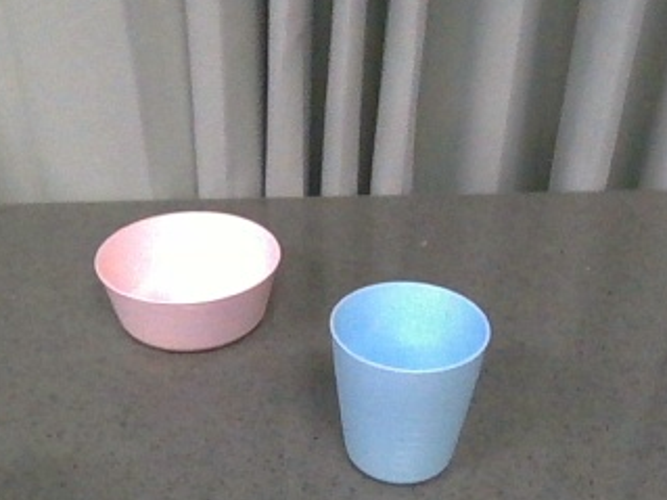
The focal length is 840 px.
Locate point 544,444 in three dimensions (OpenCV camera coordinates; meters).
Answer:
(0.115, 0.106, 0.454)

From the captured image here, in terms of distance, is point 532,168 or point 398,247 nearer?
point 398,247

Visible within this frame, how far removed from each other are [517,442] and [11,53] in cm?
48.8

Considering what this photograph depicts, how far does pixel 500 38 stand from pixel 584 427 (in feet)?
1.126

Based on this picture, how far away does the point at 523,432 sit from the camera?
18.21 inches

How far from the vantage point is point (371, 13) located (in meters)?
0.667

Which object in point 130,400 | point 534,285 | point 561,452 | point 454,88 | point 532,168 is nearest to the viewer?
point 561,452

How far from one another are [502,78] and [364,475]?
0.394 metres

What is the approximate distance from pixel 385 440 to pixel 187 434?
0.117 meters

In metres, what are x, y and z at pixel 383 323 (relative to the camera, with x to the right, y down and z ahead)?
(0.026, 0.039, 0.443)

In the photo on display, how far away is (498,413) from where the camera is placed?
1.566 feet

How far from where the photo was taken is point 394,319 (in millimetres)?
445

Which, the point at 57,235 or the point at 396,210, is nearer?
the point at 57,235

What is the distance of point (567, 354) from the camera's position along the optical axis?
0.532m

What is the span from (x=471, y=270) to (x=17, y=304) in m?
0.329

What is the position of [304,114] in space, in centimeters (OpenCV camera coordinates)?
(-2.5, -11.0, 69.5)

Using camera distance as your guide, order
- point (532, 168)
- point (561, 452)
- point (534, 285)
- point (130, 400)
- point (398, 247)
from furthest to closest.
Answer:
point (532, 168)
point (398, 247)
point (534, 285)
point (130, 400)
point (561, 452)

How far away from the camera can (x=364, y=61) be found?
68.6 centimetres

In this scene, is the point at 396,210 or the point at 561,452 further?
the point at 396,210

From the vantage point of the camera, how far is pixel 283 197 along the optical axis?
0.740 metres

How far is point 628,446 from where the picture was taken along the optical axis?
1.491ft

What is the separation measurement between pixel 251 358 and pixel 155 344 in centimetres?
6.2

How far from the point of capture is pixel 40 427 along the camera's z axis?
452mm
